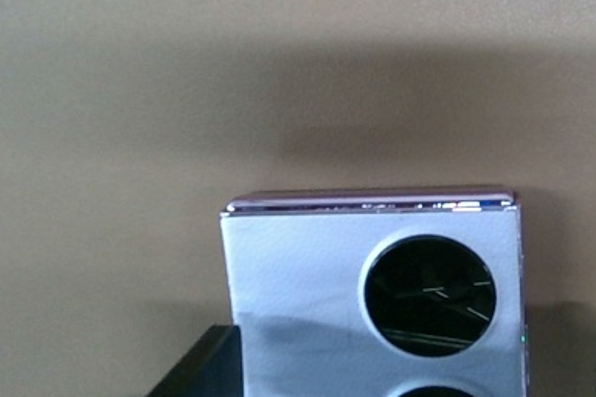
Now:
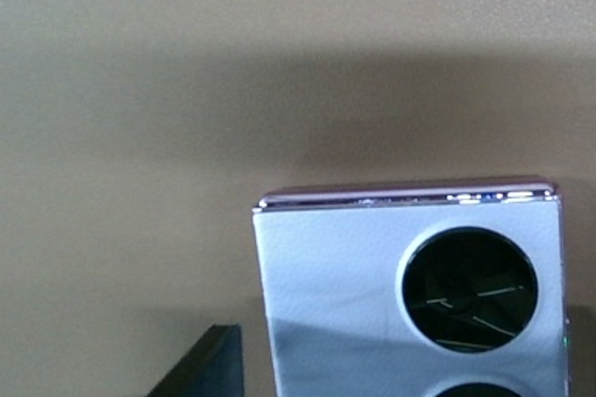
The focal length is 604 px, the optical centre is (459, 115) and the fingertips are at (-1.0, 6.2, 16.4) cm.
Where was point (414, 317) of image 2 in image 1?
[376, 321]
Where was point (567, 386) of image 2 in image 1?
[525, 390]
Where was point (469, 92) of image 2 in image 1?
[435, 100]
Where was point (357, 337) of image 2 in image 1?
[321, 339]
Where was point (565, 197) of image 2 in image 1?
[528, 205]
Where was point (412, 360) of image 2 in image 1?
[373, 363]
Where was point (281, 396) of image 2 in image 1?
[247, 395]
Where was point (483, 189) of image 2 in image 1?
[444, 198]
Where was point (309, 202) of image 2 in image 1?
[276, 207]
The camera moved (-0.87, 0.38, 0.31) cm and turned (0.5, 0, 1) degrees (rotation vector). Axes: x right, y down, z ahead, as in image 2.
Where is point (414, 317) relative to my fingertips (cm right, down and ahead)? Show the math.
Same point in image 1: (376, 321)
Lens distortion: small
With the camera's turn undone = (376, 321) rotated by (-0.5, 0, -1) degrees = (379, 328)
Disparity in x = 379 - 414 = -35 px
Pixels from centre = 379 - 459 = -80 px
Depth = (focal length × move right - pixels from centre × move ahead) / disparity = (604 × (-0.87) - (-80) × 0.31) / (-35) = (-525.48 - (-24.8)) / (-35) = -500.68 / (-35) = 14.3 cm
Right of the camera = (x - centre x) × depth / focal length = (414 - 459) × 14.3 / 604 = -1.1 cm
Down from the camera = (y - centre y) × depth / focal length = (317 - 115) × 14.3 / 604 = 4.8 cm
From the fingertips = (right, down, depth) - fingertips = (-1.1, 4.8, 14.3) - (-1.0, 6.2, 16.4) = (-0.1, -1.4, -2.1) cm
Between the fingers? maybe
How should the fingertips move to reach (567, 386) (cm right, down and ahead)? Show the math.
Same point in image 1: (525, 390)
Lens distortion: small
With the camera's turn undone = (525, 390) rotated by (-0.5, 0, -1) degrees = (530, 395)
Disparity in x = 530 - 567 = -37 px
Pixels from centre = 530 - 459 = 71 px
Depth = (focal length × move right - pixels from centre × move ahead) / disparity = (604 × (-0.87) - 71 × 0.31) / (-37) = (-525.48 - 22.01) / (-37) = -547.49 / (-37) = 14.8 cm
Right of the camera = (x - centre x) × depth / focal length = (567 - 459) × 14.8 / 604 = 2.6 cm
Down from the camera = (y - centre y) × depth / focal length = (386 - 115) × 14.8 / 604 = 6.6 cm
From the fingertips = (right, down, depth) - fingertips = (2.6, 6.6, 14.8) - (-1.0, 6.2, 16.4) = (3.6, 0.4, -1.6) cm
Between the fingers? maybe
